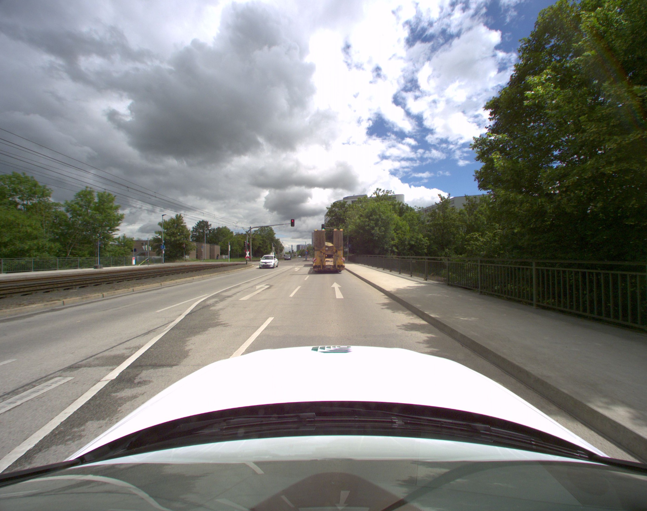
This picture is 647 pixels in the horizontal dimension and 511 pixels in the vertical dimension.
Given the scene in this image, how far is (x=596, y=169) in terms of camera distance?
389 centimetres

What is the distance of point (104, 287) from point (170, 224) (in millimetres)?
41821

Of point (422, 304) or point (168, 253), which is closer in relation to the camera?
point (422, 304)

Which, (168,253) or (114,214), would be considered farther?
(168,253)

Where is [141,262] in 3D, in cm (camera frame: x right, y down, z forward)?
(-2987, 135, 3881)

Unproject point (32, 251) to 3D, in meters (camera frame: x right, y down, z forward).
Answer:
(-27.04, -0.22, 22.11)

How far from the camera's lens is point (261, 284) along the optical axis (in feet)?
42.7

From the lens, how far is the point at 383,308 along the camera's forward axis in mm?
6845

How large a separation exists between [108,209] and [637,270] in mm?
42713

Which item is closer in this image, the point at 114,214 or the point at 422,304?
the point at 422,304

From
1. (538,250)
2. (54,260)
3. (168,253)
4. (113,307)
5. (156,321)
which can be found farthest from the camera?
(168,253)

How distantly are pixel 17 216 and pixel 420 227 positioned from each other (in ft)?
175

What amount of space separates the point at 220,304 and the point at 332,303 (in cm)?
354

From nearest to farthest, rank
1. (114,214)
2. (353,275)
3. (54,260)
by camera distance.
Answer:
(353,275)
(54,260)
(114,214)

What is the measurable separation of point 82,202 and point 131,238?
9.17 m

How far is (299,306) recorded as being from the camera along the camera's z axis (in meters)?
7.36

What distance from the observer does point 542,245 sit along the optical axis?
6.79m

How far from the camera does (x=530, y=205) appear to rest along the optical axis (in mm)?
5398

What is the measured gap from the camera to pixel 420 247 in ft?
124

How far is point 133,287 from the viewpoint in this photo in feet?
36.2

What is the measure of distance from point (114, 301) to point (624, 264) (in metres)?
13.7

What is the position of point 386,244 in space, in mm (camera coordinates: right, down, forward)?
(8745, -1371, 36017)

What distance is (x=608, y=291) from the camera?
498 centimetres
